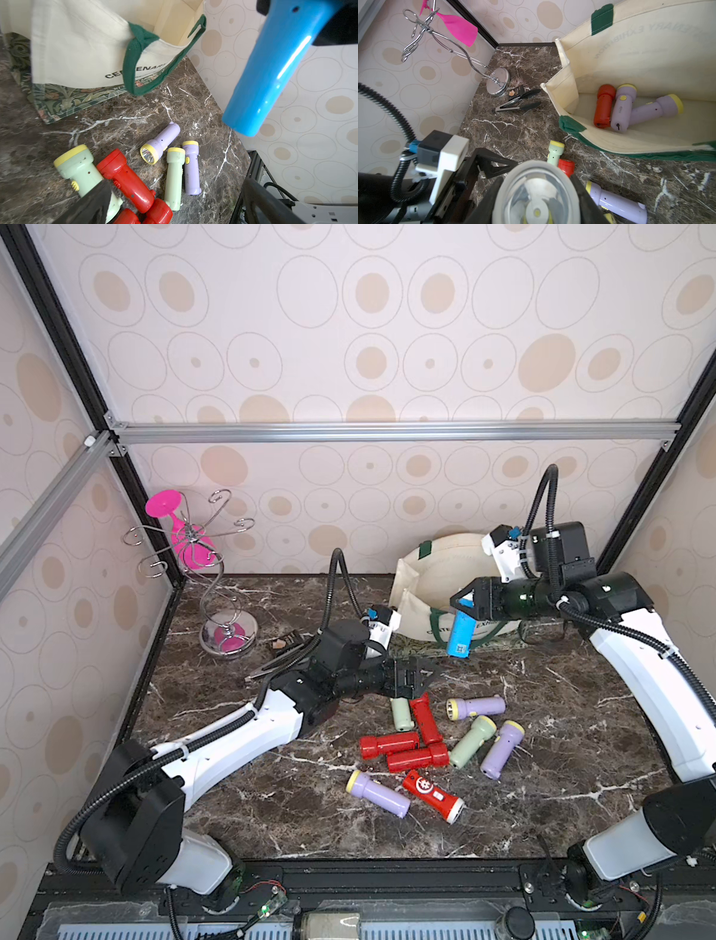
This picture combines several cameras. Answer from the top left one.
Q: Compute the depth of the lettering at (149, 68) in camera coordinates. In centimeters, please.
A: 21.0 cm
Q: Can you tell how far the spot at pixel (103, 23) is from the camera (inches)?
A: 4.8 in
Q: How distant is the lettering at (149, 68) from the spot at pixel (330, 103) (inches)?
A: 23.8 in
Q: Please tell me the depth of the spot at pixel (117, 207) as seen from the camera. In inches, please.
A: 8.5 in
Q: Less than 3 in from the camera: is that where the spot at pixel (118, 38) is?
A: no
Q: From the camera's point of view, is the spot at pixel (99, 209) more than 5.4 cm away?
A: yes
